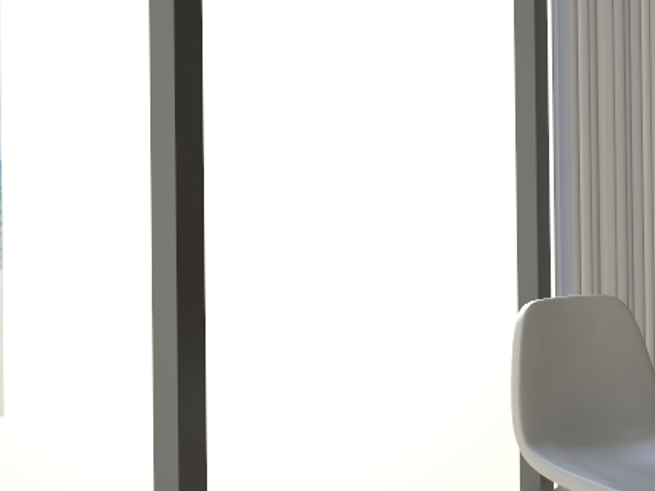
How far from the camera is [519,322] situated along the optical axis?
2.82 meters

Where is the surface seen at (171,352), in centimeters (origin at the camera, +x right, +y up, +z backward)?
(-26, -18, -230)

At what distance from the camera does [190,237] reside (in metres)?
2.30

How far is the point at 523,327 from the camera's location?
281 centimetres

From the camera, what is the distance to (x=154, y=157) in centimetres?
228

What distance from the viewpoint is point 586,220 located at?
11.0 feet

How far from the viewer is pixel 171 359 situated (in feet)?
7.56

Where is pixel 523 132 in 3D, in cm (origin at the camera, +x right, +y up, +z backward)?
(49, 28, -341)

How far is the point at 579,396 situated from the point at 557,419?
80 millimetres

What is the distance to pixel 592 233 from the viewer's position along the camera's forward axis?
3.41 meters

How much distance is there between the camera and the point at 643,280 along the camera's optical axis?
143 inches

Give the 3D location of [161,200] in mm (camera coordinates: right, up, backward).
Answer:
(-278, 75, -2281)

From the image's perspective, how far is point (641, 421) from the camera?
2912 millimetres
